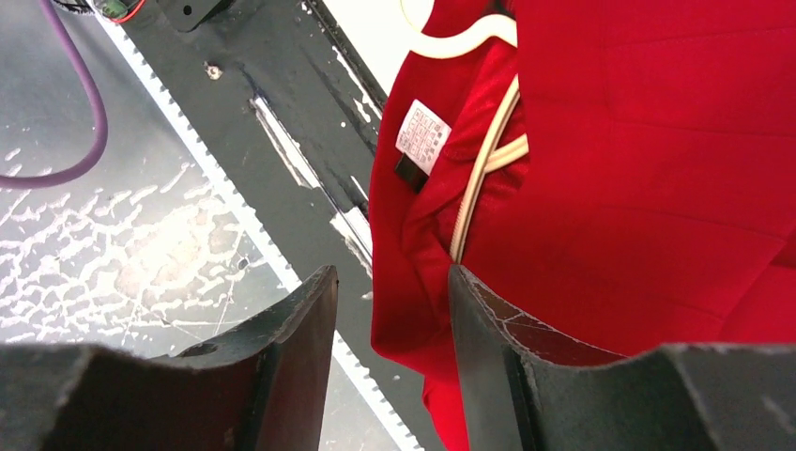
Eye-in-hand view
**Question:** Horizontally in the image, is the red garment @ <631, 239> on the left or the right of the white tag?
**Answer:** right

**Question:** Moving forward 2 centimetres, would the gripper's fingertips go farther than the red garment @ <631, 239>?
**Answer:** Nope.

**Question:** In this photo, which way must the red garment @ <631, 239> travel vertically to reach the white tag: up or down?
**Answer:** up

